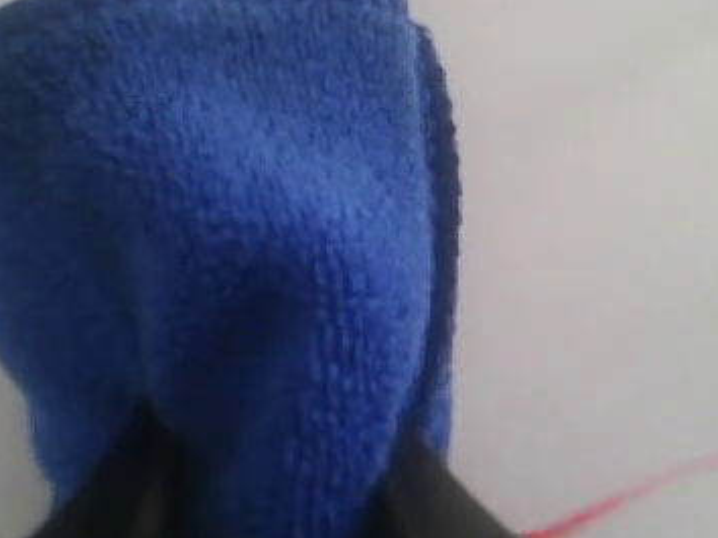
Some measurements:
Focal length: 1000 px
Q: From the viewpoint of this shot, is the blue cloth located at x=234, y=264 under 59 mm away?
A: No
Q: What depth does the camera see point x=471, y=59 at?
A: About 169 mm
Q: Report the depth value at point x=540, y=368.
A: About 162 mm
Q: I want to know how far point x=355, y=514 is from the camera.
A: About 99 mm
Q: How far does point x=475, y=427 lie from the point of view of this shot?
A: About 159 mm
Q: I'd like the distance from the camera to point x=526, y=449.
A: About 159 mm
